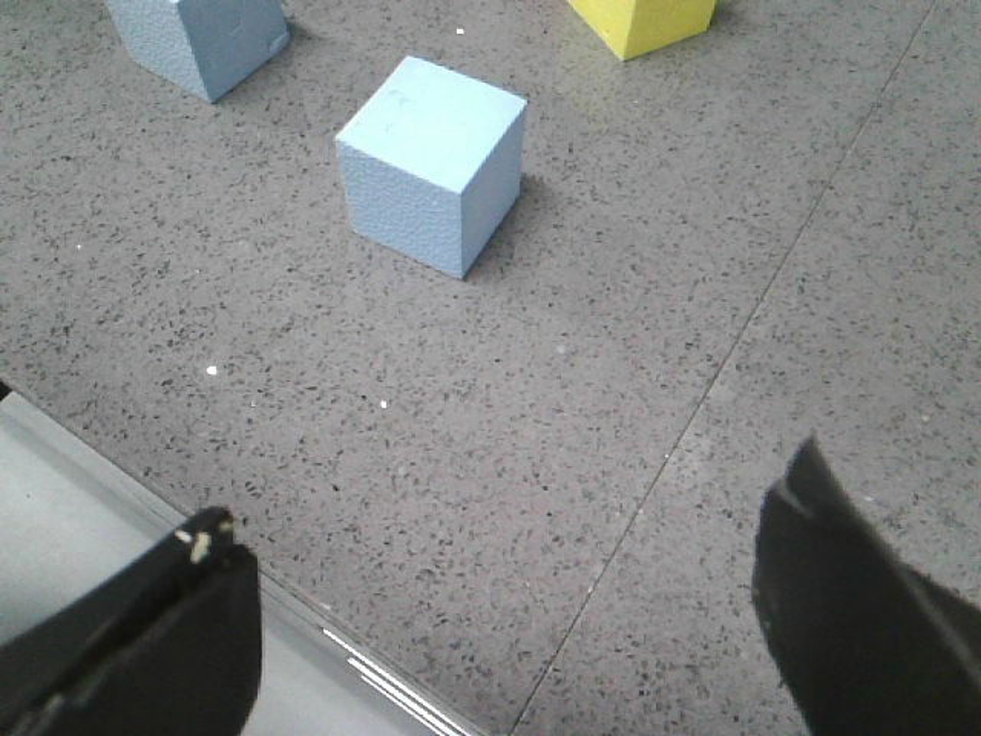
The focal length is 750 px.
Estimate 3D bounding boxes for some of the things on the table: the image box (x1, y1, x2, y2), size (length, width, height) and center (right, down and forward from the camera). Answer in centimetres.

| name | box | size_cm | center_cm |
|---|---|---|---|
| light blue cube | [336, 57, 527, 279] | [6.2, 6.1, 6.0] | [-2.3, -8.5, 33.5] |

